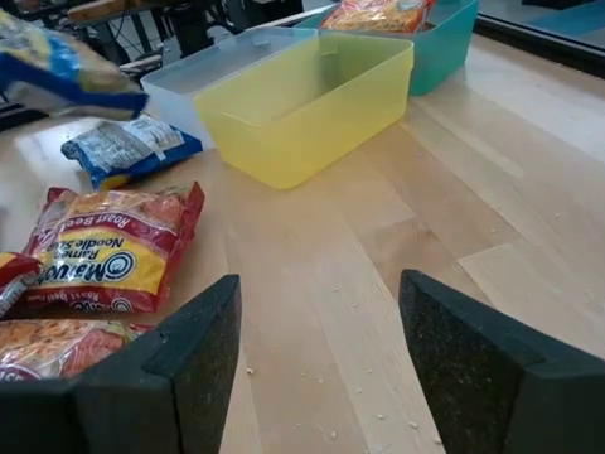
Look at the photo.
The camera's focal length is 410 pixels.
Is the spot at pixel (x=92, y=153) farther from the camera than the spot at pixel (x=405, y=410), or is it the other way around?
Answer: The spot at pixel (x=92, y=153)
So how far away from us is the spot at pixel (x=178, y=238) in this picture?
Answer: 0.294 m
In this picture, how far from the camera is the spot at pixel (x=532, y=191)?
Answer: 0.302 m
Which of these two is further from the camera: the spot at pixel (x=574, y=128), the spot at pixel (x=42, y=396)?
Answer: The spot at pixel (x=574, y=128)
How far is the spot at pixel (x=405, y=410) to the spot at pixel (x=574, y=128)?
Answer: 0.292 m
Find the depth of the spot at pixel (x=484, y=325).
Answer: 0.074 m
